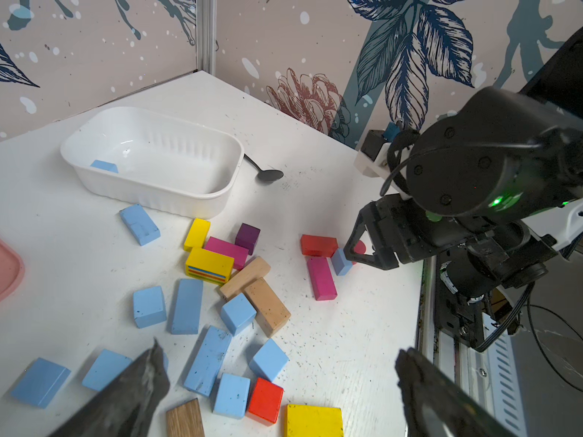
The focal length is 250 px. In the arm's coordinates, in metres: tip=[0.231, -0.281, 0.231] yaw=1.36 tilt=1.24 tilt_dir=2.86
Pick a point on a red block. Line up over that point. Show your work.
Red block: at (264, 406)
Where the gripper would land: (233, 429)
Gap right in the image ≈ 0.025 m
Gap up in the image ≈ 0.015 m
Image right, in the arm's axes = (cos(yaw), sin(yaw)) = (cos(1.36), sin(1.36)) = (0.209, 0.978)
Image up, in the arm's axes = (-sin(yaw), cos(yaw)) = (-0.978, 0.209)
Move = gap right * image right + gap up * image up = 0.025 * (0.209, 0.978) + 0.015 * (-0.978, 0.209) = (-0.009, 0.028) m
New position = tip + move = (0.231, -0.281) + (-0.009, 0.028) = (0.222, -0.253) m
Length of the move = sqrt((-0.009)^2 + 0.028^2) = 0.029 m
Lined up before moving (within 0.02 m)? 0.029 >= 0.02, so no
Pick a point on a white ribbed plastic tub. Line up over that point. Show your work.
White ribbed plastic tub: at (177, 161)
Where the gripper would land: (233, 429)
Gap right in the image ≈ -0.152 m
Gap up in the image ≈ 0.368 m
Image right, in the arm's axes = (cos(yaw), sin(yaw)) = (cos(1.36), sin(1.36)) = (0.209, 0.978)
Image up, in the arm's axes = (-sin(yaw), cos(yaw)) = (-0.978, 0.209)
Move = gap right * image right + gap up * image up = -0.152 * (0.209, 0.978) + 0.368 * (-0.978, 0.209) = (-0.392, -0.072) m
New position = tip + move = (0.231, -0.281) + (-0.392, -0.072) = (-0.161, -0.353) m
Length of the move = sqrt((-0.392)^2 + (-0.072)^2) = 0.399 m
Lined up before moving (within 0.02 m)? 0.399 >= 0.02, so no
